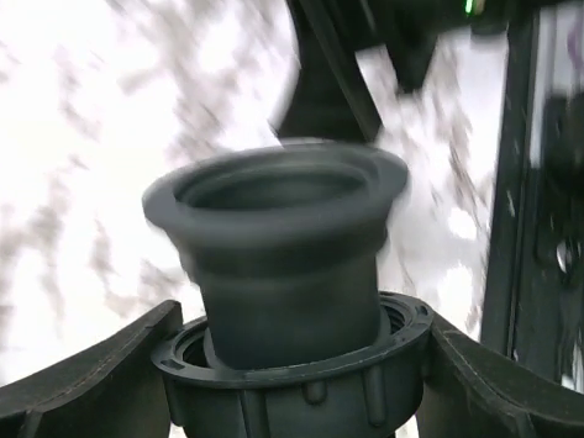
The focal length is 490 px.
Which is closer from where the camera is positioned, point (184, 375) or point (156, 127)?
point (184, 375)

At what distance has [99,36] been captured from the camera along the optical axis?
0.605 metres

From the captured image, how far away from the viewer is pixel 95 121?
1.867ft

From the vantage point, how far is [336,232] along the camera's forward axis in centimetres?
9.2

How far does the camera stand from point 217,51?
586mm

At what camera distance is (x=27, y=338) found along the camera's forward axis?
1.633 ft

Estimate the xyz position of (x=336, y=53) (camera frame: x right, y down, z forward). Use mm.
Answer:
(22, -82, 245)

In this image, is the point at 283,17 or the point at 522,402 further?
the point at 283,17

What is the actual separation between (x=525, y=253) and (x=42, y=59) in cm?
59.3

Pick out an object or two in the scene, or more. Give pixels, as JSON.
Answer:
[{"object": "ribbed ring nut", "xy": [288, 407]}]

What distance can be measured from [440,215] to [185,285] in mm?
275

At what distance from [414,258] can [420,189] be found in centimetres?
7.6

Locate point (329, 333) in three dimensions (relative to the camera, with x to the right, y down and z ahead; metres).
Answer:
(0.008, 0.025, 0.102)

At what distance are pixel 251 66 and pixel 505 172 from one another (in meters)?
0.311

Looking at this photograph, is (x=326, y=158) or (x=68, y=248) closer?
(x=326, y=158)

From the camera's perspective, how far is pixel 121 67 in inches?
23.18

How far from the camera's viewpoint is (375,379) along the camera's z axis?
98 mm

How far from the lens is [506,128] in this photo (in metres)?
0.529
